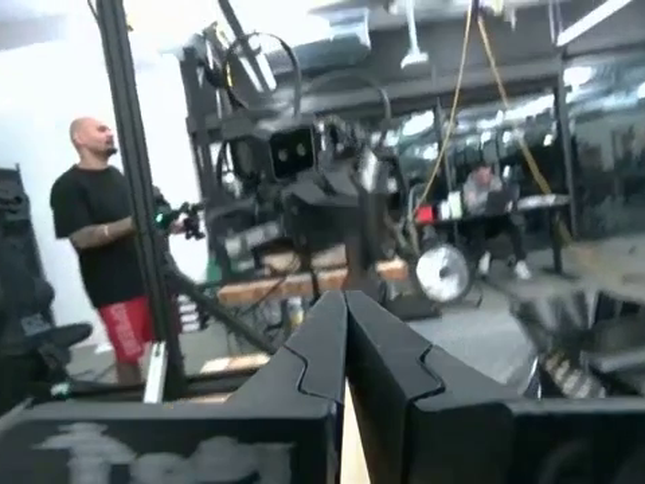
Operator: What's the distance from my viewpoint to the point at x=507, y=97?
Robot: 4.5 m.
Operator: Kindly provide the distance between the point at x=157, y=39 and the point at x=441, y=59.
Robot: 2.8 m.
Operator: Which is farther from the spot the photo was taken from, the point at x=26, y=62 or the point at x=577, y=323?
Robot: The point at x=26, y=62.
Operator: I'd like the distance from the camera to the point at x=507, y=28.
Robot: 4.4 m.
